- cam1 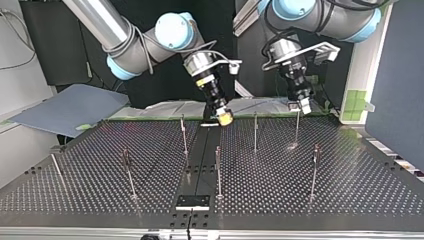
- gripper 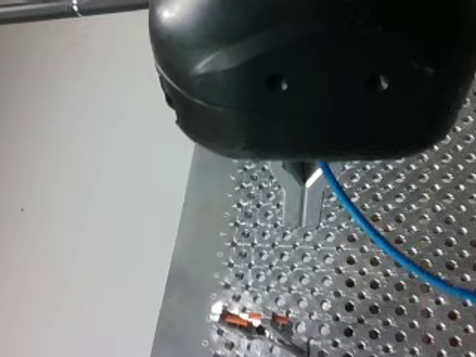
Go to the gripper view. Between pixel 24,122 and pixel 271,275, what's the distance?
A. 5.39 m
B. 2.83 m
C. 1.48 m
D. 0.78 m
C

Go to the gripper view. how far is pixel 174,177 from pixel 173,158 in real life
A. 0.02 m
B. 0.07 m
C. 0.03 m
B

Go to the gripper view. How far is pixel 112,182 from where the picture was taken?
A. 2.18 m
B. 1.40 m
B

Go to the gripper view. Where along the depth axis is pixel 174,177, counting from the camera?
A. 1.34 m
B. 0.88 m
A

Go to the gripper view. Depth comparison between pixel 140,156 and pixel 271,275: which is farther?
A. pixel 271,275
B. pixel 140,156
B

